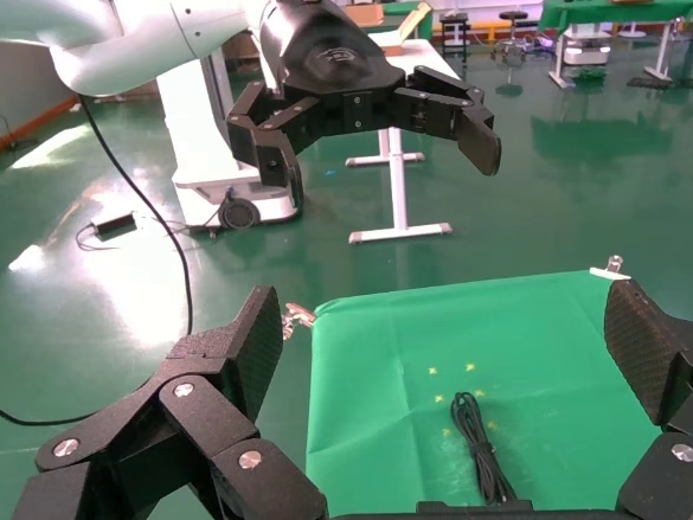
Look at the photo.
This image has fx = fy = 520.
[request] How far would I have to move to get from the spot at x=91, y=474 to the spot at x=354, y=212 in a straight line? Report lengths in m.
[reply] about 2.4 m
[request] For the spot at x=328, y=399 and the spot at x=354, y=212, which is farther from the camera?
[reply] the spot at x=354, y=212
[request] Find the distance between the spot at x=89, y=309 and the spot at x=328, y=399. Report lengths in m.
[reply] about 1.5 m
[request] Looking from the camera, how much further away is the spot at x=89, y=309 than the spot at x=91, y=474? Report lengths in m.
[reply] about 1.9 m
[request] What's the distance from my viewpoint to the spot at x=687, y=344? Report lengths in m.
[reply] about 0.1 m
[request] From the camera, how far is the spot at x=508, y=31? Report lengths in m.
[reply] about 4.5 m
